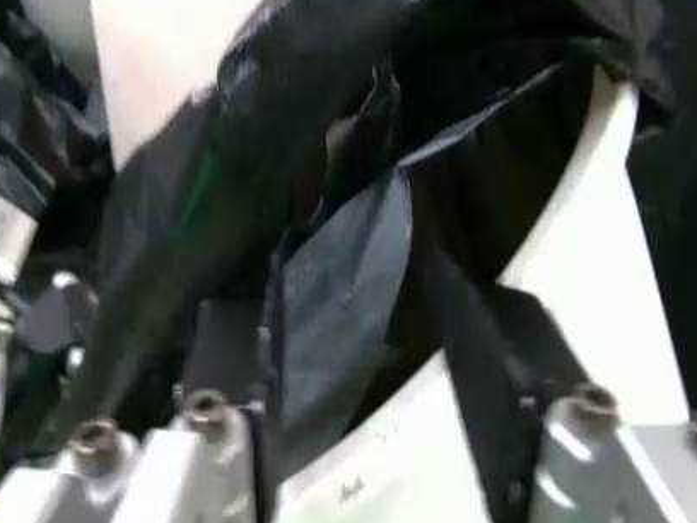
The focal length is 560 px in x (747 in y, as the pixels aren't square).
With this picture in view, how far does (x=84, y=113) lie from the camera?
0.79 m

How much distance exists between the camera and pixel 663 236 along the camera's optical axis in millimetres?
376

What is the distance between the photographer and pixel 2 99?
2.260 ft

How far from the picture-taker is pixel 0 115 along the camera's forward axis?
0.69 meters

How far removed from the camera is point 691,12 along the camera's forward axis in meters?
0.33

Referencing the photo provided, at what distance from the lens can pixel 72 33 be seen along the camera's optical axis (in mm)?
908

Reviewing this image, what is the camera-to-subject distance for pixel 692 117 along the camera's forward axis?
0.35 meters

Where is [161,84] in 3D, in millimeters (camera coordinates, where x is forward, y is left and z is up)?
(601, 207, 146)

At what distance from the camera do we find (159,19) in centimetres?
56.7

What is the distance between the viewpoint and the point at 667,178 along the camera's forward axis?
14.49 inches
